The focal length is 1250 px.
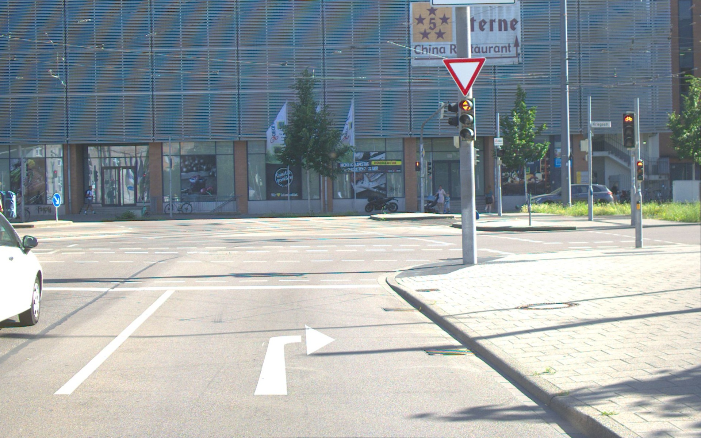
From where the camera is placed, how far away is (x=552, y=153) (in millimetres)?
70436

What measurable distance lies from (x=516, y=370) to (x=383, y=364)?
135 centimetres

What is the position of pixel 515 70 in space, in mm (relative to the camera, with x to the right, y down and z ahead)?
(10517, -8948, 78470)

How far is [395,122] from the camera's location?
78.5 m

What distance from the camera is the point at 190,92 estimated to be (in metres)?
78.3

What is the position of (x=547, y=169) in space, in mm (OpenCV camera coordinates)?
(12654, -2801, 79243)

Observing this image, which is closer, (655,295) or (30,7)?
(655,295)

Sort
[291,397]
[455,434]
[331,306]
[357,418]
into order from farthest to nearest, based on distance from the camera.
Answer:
[331,306]
[291,397]
[357,418]
[455,434]

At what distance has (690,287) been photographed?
16.9m

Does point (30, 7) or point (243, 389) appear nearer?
point (243, 389)

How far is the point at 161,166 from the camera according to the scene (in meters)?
78.8

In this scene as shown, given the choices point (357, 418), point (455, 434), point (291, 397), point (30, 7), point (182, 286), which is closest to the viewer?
point (455, 434)

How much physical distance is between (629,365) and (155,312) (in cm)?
746

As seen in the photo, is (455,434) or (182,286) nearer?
(455,434)

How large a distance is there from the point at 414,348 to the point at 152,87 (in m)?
67.6

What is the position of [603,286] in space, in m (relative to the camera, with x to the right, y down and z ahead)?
(3.65, 1.02, 17.87)

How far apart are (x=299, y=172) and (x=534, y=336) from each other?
66592 mm

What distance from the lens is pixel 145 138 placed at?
78.4 meters

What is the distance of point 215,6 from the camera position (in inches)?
3081

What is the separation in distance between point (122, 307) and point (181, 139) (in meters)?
62.3

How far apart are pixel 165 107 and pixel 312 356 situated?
67.7 meters

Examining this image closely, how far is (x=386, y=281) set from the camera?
21458mm

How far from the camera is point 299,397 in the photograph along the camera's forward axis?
978cm
